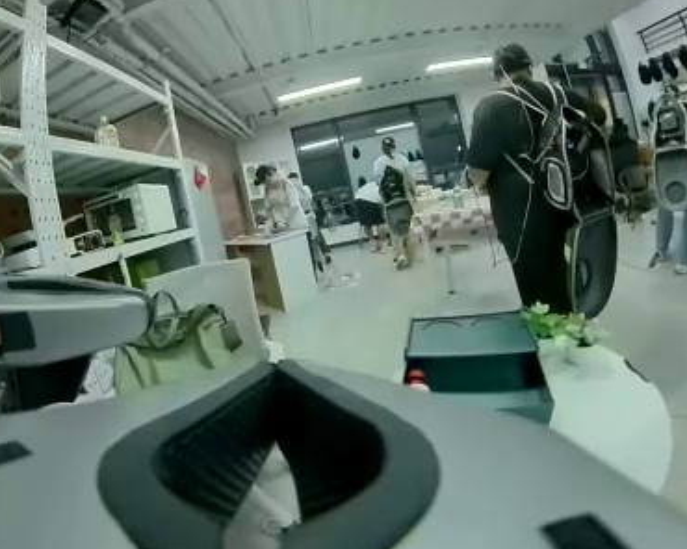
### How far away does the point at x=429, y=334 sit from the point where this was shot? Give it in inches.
approximately 23.5 inches

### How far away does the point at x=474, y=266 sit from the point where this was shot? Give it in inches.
approximately 116.0 inches

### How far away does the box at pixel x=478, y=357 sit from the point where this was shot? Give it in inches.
approximately 19.8 inches

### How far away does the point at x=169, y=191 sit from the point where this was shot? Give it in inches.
approximately 55.3 inches

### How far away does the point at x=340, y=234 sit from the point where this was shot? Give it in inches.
approximately 190.4 inches

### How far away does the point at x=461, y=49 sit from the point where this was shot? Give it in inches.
approximately 128.1 inches

